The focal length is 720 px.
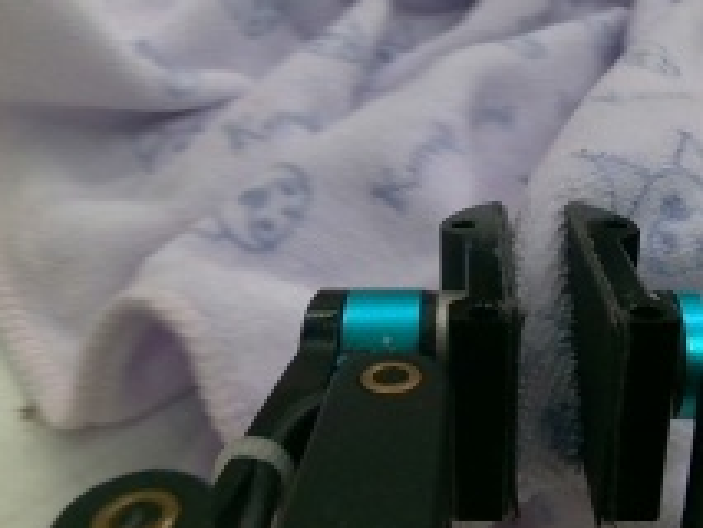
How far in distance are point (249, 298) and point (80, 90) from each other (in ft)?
0.279

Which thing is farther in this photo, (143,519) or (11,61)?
(11,61)

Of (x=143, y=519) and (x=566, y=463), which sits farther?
(x=566, y=463)

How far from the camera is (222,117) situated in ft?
0.653

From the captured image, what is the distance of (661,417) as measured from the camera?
76 mm

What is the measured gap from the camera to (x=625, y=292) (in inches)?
3.16

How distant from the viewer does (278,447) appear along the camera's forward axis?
71 mm

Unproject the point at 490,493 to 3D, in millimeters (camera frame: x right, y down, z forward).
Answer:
(16, 26, 82)

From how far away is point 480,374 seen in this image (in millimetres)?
80

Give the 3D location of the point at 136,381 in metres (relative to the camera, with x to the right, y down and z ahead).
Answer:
(-0.039, 0.022, 0.141)

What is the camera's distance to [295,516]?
0.056 m

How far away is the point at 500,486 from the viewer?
82mm

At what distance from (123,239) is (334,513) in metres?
0.130

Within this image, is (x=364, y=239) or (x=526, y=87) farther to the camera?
(x=526, y=87)

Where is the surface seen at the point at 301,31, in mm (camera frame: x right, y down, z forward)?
(-16, -77, 238)

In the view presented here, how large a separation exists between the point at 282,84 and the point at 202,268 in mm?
82

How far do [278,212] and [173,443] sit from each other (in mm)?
54

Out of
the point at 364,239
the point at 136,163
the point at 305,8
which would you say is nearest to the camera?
the point at 364,239

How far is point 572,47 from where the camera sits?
210mm

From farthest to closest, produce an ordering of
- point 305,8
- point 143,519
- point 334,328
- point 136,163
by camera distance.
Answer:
point 305,8 → point 136,163 → point 334,328 → point 143,519

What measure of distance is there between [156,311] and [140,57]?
9.3 centimetres

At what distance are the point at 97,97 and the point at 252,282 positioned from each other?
0.076m

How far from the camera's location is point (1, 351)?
0.166 metres
